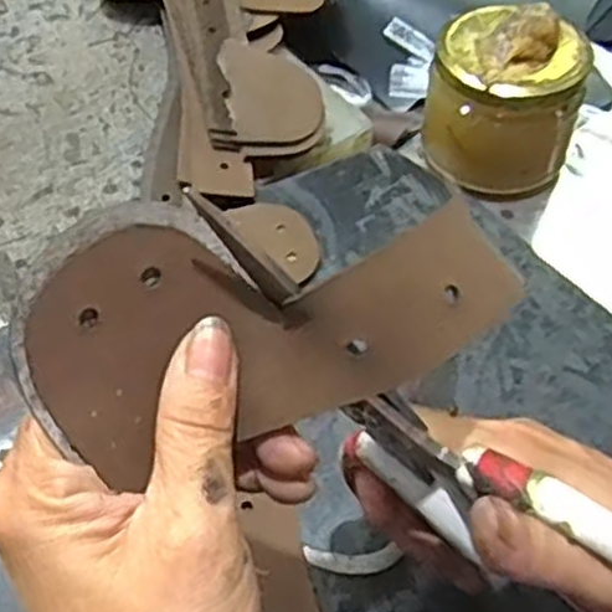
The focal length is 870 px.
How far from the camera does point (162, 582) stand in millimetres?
190

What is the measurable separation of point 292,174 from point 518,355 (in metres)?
0.157

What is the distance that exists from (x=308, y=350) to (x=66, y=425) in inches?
2.43

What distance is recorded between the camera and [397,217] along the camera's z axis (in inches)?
17.69

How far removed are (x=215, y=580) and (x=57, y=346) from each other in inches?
2.49

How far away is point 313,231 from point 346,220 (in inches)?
0.81

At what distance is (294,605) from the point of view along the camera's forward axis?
340mm

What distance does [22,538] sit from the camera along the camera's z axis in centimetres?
19.7

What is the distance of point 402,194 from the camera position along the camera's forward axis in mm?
458

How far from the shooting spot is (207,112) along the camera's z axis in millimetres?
462

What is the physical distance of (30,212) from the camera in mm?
457

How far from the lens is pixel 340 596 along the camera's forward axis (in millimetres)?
347

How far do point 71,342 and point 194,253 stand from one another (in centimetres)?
3.6

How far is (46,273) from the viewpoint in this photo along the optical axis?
19.7 centimetres

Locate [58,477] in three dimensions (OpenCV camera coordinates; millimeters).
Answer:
(-57, 39, 199)

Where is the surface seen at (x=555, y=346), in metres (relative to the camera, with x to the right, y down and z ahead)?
(0.116, 0.018, 0.413)

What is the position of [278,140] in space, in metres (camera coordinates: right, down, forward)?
(-0.015, -0.090, 0.464)
